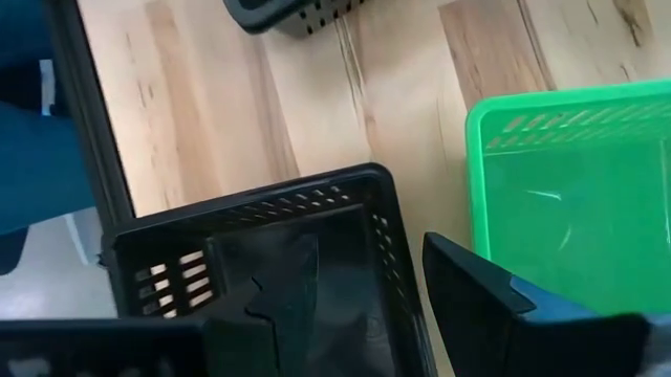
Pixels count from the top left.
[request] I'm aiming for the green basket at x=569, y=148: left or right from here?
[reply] right
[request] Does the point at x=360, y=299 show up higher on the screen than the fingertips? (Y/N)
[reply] N
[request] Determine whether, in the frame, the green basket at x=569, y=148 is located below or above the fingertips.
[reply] above
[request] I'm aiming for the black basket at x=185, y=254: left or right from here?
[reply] left
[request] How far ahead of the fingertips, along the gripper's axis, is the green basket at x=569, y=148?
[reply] 5.9 cm
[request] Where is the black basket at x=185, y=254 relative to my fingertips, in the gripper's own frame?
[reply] left 8.7 cm / down 3.2 cm / forward 4.8 cm
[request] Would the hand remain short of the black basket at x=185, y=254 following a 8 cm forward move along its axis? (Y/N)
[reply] N
